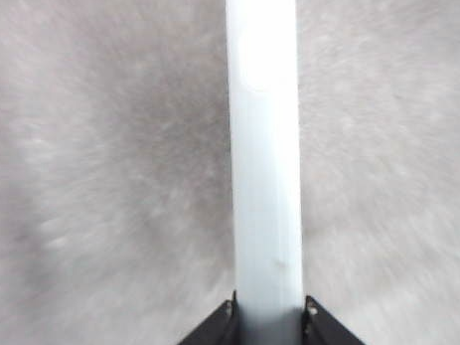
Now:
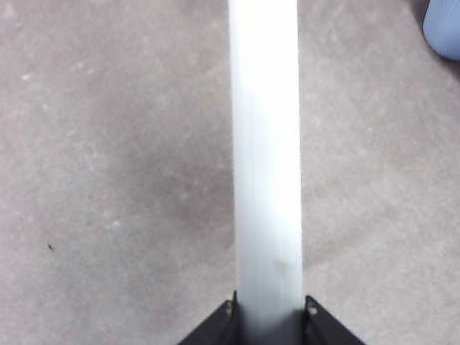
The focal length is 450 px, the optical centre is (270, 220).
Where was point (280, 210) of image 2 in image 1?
moved
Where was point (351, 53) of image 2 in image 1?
[402, 29]
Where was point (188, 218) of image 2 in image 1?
[163, 241]
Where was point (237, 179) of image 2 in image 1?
moved
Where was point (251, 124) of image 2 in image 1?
moved
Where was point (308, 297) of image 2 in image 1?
on the gripper
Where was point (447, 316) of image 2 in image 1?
out of view
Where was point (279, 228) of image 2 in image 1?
moved
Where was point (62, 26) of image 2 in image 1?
out of view
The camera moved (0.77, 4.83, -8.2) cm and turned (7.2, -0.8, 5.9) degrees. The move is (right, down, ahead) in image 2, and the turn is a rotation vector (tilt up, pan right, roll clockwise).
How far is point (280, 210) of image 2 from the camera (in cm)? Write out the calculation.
Same point in image 1: it moved, so can't triangulate
Depth ~ 11.6 cm
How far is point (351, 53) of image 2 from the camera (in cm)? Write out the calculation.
Same point in image 1: (402, 29)
Lens distortion: small
Corrected for the turn = (402, 29) rotated by (-7.2, 0.8, -5.9) degrees = (386, 80)
Disparity in x = 386 - 351 = 35 px
Pixels from centre = 386 - 270 = 116 px
Depth = (focal length * move right - pixels from centre * move ahead) / disparity = (450 * 0.77 - 116 * (-8.2)) / 35 = (346.5 - (-951.2)) / 35 = 1297.7 / 35 = 37.1 cm
